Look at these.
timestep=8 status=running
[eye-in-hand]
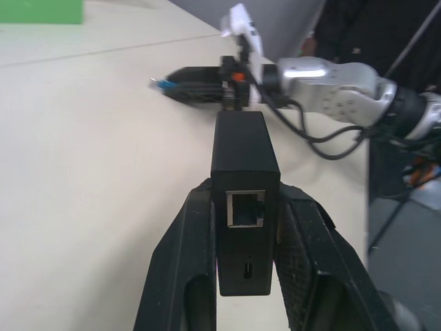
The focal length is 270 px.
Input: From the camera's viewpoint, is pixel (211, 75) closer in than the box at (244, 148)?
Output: no
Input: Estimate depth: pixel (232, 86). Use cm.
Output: about 29.0 cm
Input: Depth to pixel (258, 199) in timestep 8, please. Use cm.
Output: about 7.8 cm
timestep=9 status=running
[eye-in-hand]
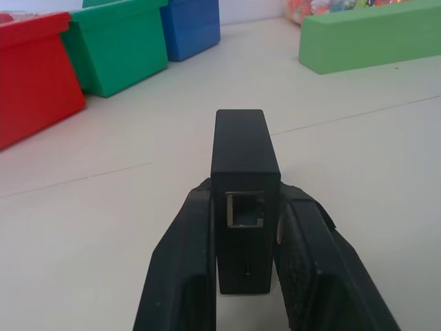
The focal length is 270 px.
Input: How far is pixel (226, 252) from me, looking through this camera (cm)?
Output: about 8.8 cm
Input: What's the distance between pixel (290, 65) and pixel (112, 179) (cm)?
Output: about 23.7 cm
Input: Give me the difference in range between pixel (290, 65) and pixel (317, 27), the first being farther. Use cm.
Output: about 4.1 cm
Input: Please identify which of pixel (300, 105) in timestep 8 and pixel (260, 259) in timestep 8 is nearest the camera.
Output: pixel (260, 259) in timestep 8
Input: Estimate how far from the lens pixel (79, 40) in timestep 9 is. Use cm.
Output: about 26.8 cm
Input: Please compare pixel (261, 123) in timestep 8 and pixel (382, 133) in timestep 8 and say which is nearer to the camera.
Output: pixel (261, 123) in timestep 8
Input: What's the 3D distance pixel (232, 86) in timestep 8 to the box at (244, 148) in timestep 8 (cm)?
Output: about 21.8 cm
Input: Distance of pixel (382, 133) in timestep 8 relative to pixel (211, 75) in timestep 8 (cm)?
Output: about 21.0 cm
